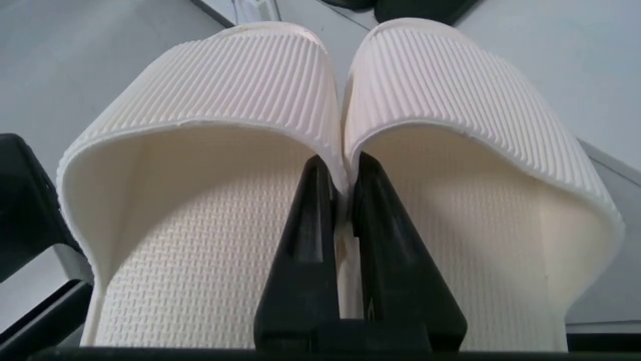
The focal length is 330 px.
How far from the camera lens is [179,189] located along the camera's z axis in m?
0.148

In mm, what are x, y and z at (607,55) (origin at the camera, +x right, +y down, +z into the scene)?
(248, -106, 281)

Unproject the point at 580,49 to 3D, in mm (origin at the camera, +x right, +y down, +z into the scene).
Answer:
(228, -113, 286)

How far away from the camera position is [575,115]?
0.259 m

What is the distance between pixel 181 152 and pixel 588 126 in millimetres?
294

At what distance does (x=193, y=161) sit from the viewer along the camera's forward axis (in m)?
0.151

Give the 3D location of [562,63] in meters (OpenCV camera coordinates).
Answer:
(0.209, -0.099, 0.281)

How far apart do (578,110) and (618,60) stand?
2.69 inches

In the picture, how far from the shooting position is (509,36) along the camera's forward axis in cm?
29.8

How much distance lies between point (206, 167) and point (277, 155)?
33mm

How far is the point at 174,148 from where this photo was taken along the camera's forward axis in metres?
0.150

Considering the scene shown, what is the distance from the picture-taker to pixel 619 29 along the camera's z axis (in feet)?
0.959

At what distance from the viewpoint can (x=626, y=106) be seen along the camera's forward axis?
0.850ft

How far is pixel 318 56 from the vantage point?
0.153 metres

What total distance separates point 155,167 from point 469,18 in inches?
12.15

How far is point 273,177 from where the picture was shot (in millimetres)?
150
